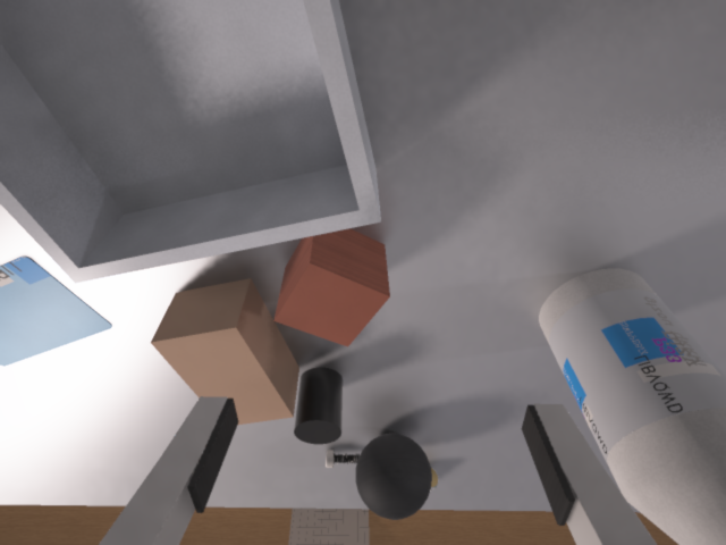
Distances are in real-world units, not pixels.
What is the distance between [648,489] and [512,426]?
6.19 inches

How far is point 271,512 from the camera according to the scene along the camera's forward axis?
2.284 m

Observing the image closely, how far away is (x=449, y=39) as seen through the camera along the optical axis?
0.129 meters

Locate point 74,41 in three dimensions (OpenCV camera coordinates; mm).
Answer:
(-92, -73, 125)

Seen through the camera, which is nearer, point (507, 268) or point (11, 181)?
point (11, 181)

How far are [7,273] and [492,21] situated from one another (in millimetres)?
234

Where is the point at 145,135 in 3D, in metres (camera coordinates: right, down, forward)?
(-0.080, -0.050, 0.145)

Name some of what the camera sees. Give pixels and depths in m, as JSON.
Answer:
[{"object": "ball", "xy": [394, 476], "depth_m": 0.253}, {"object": "cube", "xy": [334, 285], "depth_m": 0.151}, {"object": "card", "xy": [40, 312], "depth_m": 0.205}, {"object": "tray", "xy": [178, 128], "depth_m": 0.143}, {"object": "cylinder", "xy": [319, 407], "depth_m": 0.220}, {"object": "bottle", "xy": [646, 399], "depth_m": 0.147}]

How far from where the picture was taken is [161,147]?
147 millimetres

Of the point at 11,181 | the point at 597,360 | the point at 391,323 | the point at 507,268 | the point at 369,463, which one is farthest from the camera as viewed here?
the point at 369,463

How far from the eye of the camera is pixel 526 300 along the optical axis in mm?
207

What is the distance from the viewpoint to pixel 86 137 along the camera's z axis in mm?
145

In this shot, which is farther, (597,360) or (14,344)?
(14,344)

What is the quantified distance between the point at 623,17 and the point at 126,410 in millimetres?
331

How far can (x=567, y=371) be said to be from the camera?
0.185 m

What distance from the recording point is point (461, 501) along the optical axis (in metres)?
0.380

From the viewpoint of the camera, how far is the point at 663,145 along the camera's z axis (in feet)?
0.505

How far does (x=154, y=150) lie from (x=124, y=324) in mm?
110
